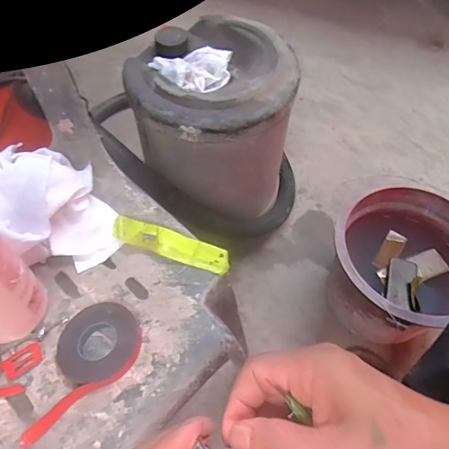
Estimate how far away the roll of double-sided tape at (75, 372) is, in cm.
39.8
